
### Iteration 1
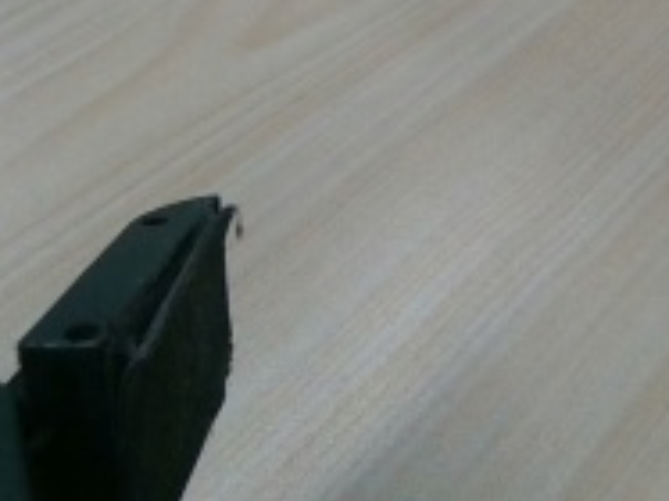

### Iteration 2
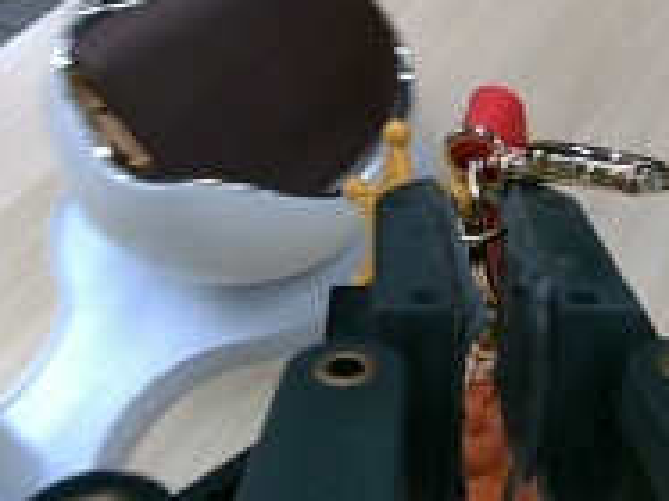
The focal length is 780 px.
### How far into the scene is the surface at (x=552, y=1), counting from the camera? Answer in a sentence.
Its depth is about 435 mm.

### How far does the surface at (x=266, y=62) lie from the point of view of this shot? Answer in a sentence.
It's 261 mm away.

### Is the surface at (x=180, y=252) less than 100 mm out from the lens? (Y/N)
N

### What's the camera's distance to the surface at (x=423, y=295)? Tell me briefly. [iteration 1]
Roughly 169 mm from the viewpoint.

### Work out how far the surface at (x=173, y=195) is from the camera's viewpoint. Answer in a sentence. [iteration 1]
That's 186 mm.

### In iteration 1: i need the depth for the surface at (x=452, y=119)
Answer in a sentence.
The camera is 198 mm from the surface at (x=452, y=119).

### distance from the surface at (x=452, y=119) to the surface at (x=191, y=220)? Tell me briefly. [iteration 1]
Best guess: 118 mm.

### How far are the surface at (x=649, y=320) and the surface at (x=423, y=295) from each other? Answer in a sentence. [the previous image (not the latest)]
That's roughly 49 mm.

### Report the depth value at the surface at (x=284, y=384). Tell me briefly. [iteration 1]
Close to 159 mm.

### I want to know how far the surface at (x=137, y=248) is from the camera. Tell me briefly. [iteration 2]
Depth: 272 mm.

